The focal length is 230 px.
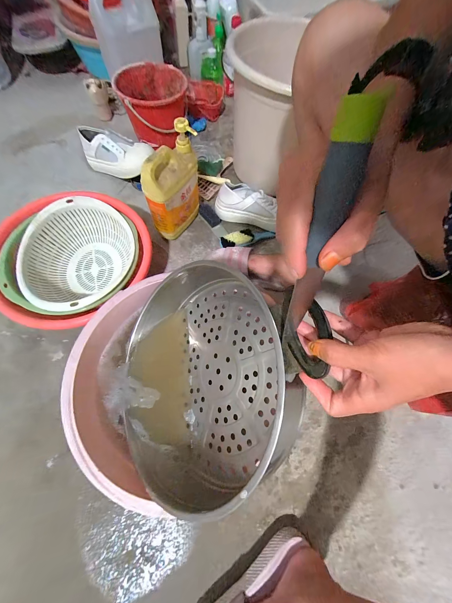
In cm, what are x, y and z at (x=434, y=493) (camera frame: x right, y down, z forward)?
(41.6, 38.4, 46.1)

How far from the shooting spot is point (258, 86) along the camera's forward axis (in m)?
0.454

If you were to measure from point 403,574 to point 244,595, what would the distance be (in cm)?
29.0

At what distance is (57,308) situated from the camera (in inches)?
17.11

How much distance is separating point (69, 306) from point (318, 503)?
1.968ft

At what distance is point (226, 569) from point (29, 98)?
146.3cm

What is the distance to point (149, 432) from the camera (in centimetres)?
39.7

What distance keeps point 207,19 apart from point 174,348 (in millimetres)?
1294

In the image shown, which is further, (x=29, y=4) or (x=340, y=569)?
(x=29, y=4)

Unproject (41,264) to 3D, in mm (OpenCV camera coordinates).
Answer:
(-413, -83, 517)

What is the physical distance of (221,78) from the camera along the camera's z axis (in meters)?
0.845

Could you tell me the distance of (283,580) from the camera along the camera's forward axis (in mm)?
364

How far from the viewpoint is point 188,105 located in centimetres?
80.0

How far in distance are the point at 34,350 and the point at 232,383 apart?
1.562 ft

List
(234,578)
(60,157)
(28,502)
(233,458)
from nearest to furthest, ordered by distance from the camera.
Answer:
(233,458)
(234,578)
(28,502)
(60,157)

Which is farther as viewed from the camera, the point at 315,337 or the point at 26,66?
the point at 26,66

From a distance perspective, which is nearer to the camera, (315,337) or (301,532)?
(315,337)

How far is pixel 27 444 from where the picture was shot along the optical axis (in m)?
0.457

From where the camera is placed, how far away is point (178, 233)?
63.2 cm

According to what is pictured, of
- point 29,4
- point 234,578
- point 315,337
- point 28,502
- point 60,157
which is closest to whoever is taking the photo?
point 315,337

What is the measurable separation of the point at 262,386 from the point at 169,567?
0.370 metres

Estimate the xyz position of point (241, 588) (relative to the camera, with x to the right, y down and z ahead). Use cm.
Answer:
(2.5, 45.2, 36.4)

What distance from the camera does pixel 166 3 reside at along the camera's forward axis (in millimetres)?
821
